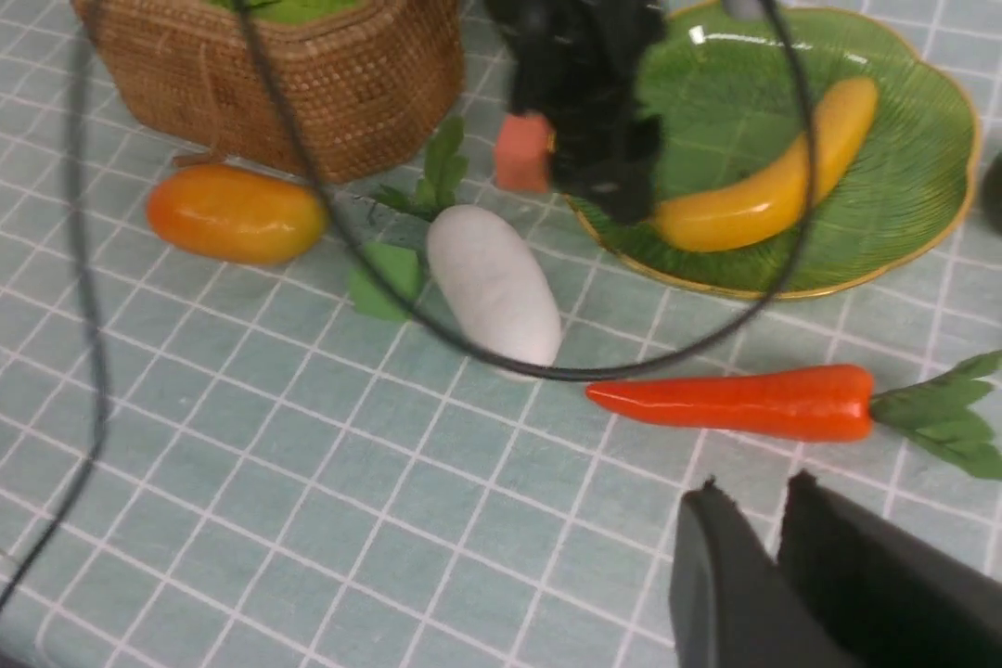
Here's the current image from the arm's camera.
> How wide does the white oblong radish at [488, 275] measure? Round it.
6 centimetres
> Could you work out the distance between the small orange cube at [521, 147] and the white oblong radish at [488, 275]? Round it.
12 centimetres
